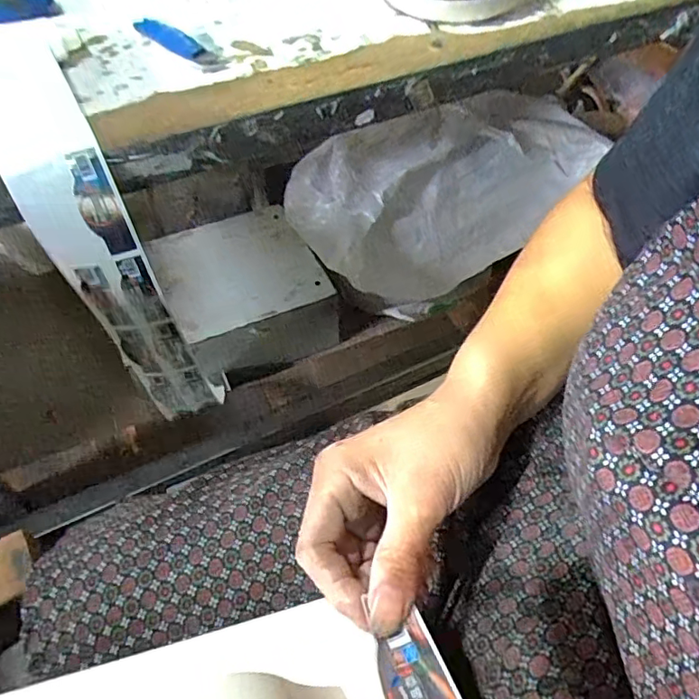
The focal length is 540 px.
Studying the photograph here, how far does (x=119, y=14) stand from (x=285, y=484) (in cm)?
63.2

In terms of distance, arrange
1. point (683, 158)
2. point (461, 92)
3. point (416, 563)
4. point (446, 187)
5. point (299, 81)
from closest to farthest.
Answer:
point (416, 563)
point (683, 158)
point (299, 81)
point (461, 92)
point (446, 187)

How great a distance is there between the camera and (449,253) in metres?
0.827

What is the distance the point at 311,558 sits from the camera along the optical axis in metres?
0.241

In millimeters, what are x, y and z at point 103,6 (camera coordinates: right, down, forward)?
(-300, -417, 656)

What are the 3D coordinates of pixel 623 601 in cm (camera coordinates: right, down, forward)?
(10.6, 9.8, 21.3)

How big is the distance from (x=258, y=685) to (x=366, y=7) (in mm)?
972

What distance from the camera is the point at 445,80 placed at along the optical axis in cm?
51.1

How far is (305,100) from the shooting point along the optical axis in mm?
461

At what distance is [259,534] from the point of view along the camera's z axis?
0.325 meters

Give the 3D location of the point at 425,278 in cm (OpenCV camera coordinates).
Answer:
(11.4, -10.6, 81.4)

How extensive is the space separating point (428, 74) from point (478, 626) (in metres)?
0.450

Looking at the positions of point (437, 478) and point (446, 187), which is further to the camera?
point (446, 187)

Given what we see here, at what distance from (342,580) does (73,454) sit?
0.761 metres

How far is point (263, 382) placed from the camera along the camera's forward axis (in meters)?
0.896

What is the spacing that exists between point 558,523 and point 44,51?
0.517 m

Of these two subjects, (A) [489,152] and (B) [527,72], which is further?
(A) [489,152]

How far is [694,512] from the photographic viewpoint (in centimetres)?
17.5

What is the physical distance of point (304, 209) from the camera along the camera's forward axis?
2.599 ft

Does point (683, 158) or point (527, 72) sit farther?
point (527, 72)

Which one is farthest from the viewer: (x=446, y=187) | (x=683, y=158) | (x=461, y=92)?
(x=446, y=187)

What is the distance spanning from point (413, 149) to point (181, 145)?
359 mm

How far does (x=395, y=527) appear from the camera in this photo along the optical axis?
0.234 metres
